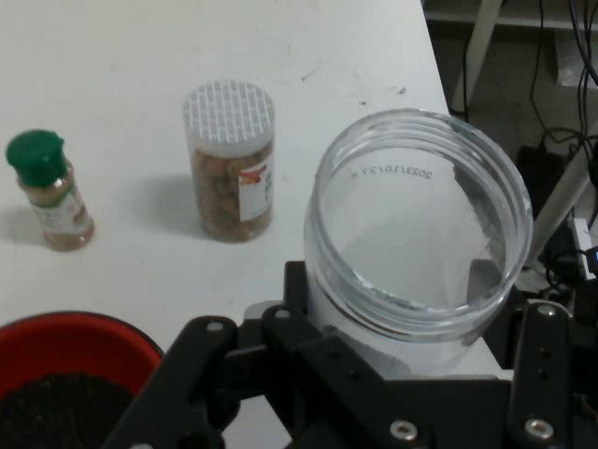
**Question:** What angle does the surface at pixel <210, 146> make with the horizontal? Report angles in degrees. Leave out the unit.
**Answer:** 86

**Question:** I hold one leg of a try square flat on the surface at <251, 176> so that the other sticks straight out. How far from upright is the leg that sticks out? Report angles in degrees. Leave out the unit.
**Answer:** 89

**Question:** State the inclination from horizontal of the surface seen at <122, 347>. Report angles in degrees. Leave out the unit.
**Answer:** 70

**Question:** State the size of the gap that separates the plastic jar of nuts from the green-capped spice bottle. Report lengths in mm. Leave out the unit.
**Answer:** 82

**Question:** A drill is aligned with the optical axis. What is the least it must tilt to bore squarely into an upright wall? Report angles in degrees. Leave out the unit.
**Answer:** 53

